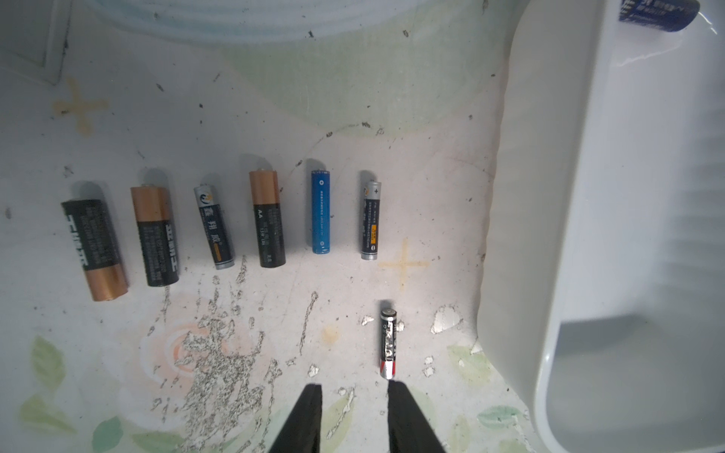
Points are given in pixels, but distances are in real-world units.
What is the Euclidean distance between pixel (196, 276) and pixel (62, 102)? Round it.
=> Roughly 10 centimeters.
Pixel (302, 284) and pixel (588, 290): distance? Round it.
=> Roughly 20 centimeters.
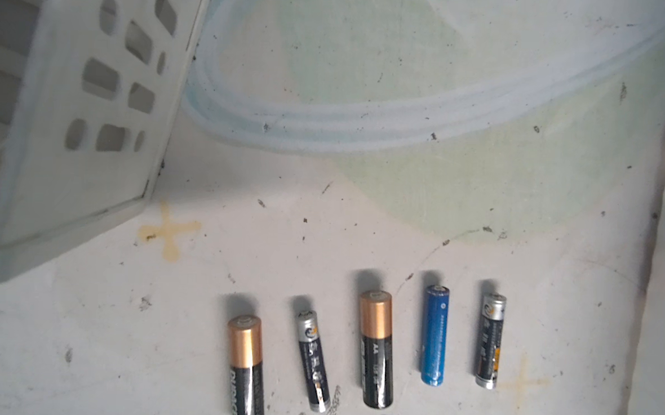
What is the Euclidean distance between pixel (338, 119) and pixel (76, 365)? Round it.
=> Roughly 14 centimeters.
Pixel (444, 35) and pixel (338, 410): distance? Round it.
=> Roughly 17 centimeters.
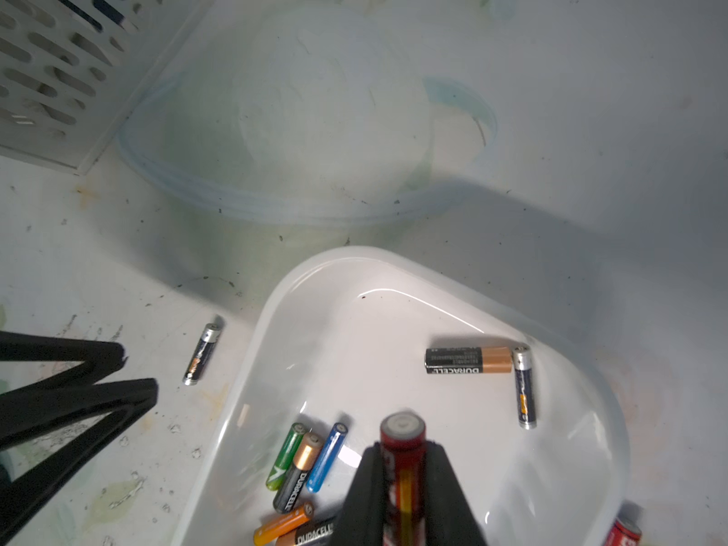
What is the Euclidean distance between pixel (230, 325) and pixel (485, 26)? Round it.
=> Roughly 25 centimeters.
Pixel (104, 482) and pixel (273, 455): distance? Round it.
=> Roughly 16 centimeters.
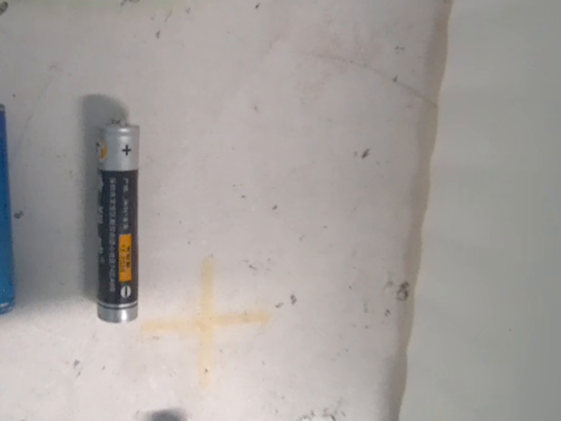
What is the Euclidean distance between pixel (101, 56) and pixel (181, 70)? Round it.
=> Roughly 2 centimeters.
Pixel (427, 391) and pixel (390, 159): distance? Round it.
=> Roughly 5 centimeters.
